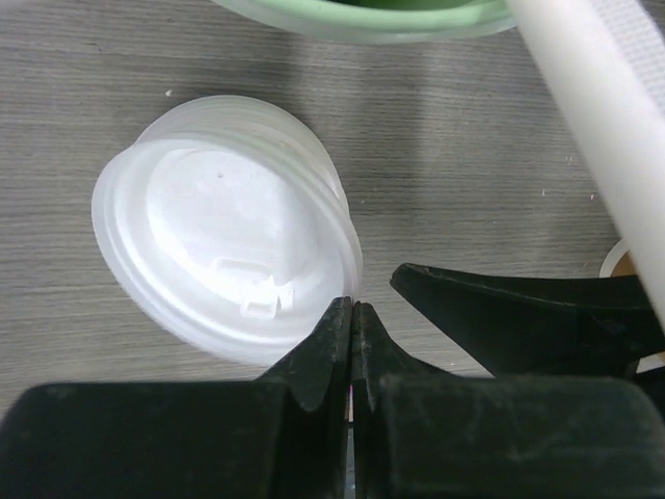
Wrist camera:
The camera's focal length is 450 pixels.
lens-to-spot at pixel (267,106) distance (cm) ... 20
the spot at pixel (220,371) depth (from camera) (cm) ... 27
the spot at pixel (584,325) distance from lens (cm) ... 14
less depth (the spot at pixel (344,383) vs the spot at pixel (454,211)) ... spot at pixel (344,383)
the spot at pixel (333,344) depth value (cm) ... 10
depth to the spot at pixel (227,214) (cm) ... 17
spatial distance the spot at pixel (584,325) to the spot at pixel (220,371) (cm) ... 21
